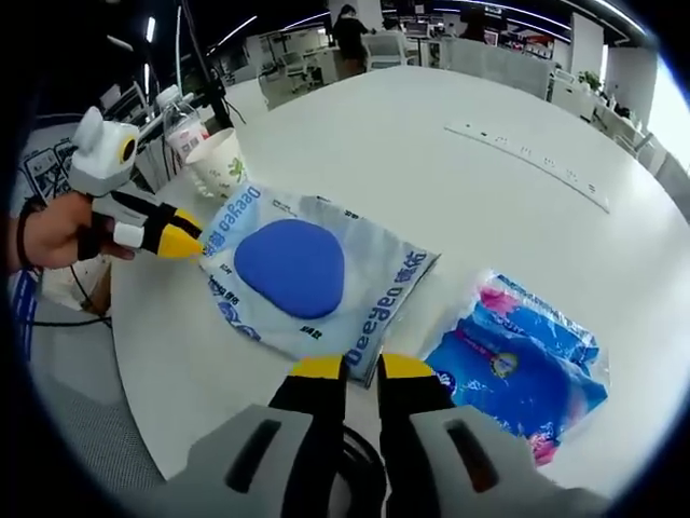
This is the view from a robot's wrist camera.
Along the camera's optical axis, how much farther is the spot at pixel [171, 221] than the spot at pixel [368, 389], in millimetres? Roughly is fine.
69 millimeters
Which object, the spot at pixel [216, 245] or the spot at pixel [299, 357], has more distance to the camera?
The spot at pixel [216, 245]
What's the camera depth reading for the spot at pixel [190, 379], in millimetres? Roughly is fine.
135 millimeters
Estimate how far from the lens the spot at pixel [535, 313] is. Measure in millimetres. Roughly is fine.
121 millimeters
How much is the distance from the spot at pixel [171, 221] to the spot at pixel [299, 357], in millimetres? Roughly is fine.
201 millimeters
